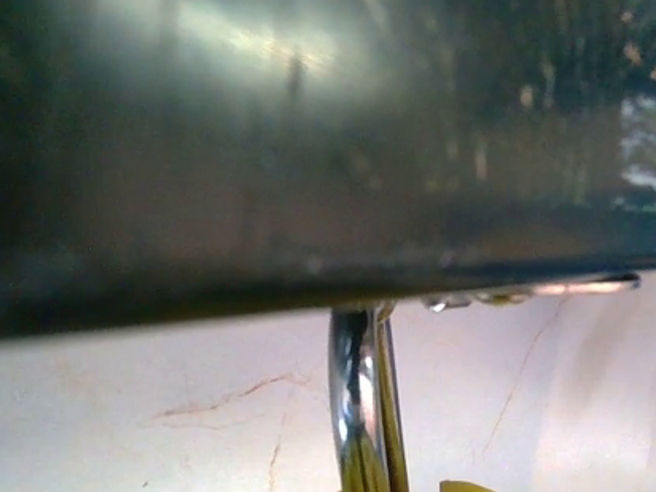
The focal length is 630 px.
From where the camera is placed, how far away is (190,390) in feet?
0.444

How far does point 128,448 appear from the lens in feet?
0.412

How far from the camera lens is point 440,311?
20.8 centimetres

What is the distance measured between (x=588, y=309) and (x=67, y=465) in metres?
0.282

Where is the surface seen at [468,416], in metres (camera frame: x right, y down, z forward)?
(0.054, 0.065, 0.232)

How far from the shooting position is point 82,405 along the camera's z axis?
0.118m

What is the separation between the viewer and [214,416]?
14.1 cm

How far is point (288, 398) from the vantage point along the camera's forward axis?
15.8 cm

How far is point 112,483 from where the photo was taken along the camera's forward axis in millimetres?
124

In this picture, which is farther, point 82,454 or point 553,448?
point 553,448

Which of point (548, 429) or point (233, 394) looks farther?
point (548, 429)

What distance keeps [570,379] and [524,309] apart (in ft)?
0.271

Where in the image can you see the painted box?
[362, 91]

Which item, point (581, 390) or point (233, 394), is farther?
point (581, 390)

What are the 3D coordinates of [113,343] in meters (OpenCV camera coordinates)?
(-0.040, 0.018, 0.122)

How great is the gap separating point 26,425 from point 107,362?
1.7 cm

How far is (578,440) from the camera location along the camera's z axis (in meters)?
0.337

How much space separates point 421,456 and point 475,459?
4.4 cm
